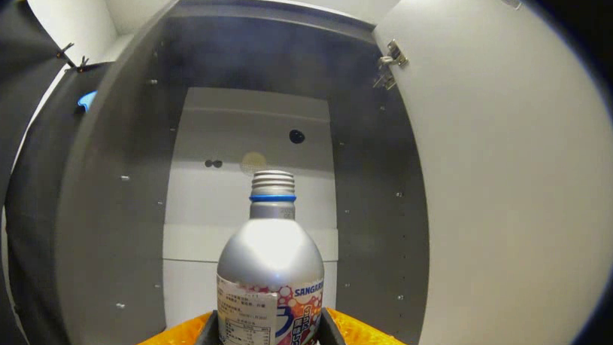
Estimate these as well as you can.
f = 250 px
<question>Identify whichever of the bottle @ [269, 325] and the cabinet @ [120, 218] lies farther from the camera.</question>
<answer>the cabinet</answer>
<question>What's the distance from my viewpoint to the point at [323, 87]? Use inches. A rough figure will do.</question>
<answer>about 21in</answer>
<question>Distance between the cabinet @ [120, 218] and the bottle @ [269, 325] please
Use inches. A rough figure will do.</question>
<answer>about 8in</answer>
<question>Is the point at [333, 61] nearer the camera than the point at [432, 86], or is it the reverse?</question>
<answer>the point at [432, 86]</answer>
<question>Along the viewing direction, how far away is the point at [258, 212]? Use inches. A rough figure will do.</question>
<answer>about 5in</answer>
